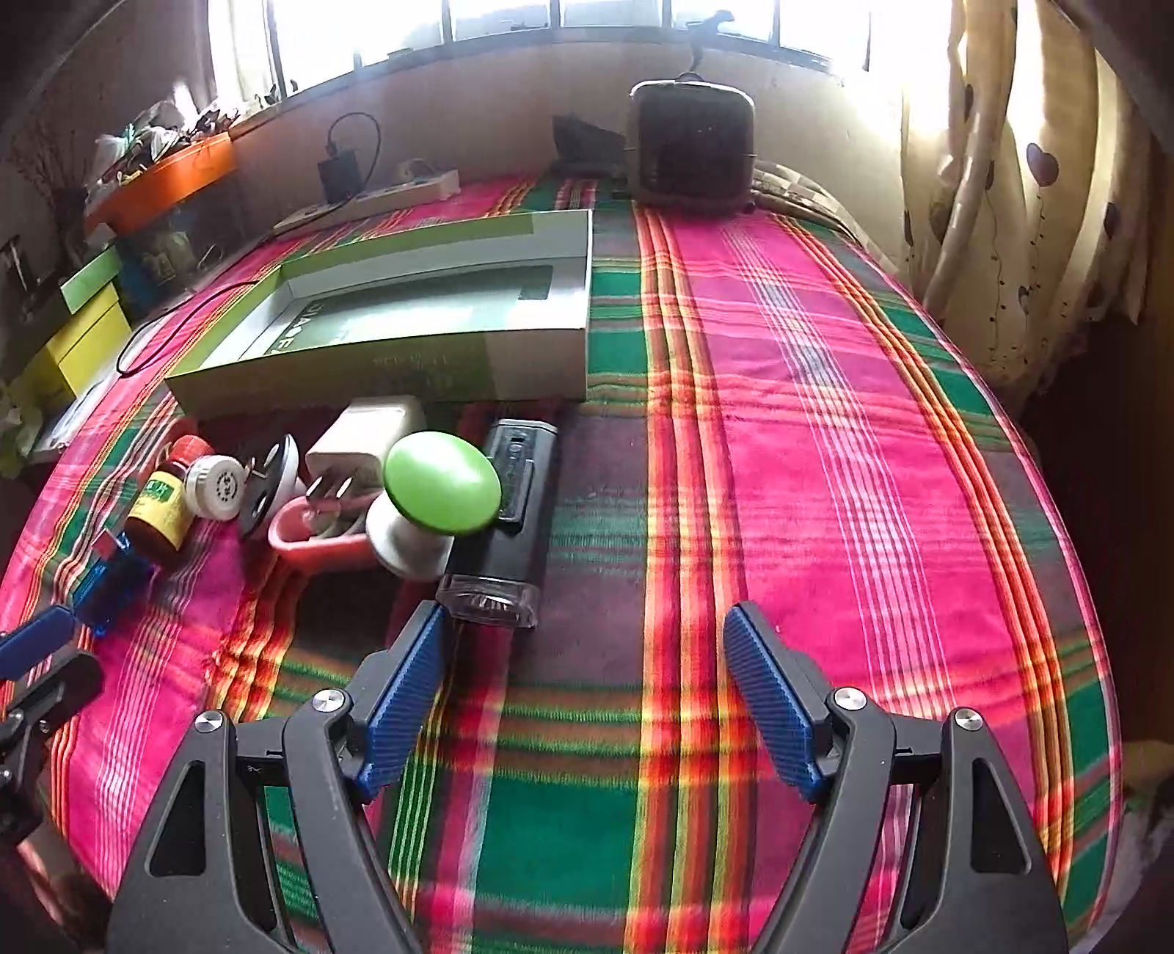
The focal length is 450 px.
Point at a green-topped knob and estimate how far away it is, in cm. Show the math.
Position in the image: (438, 478)
Edges: (387, 456), (497, 511)
Apparent span = √((497 - 387)² + (511 - 456)²) = 123 px
Physical span ≈ 3.3 cm
Distance from the camera = focal length · physical span / apparent span = 450 · 3.3 / 123 = 12.1 cm
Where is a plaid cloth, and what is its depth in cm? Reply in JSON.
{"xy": [780, 439], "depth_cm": 16.8}
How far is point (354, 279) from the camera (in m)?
0.275
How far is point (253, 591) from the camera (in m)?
0.131
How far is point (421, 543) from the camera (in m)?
0.126
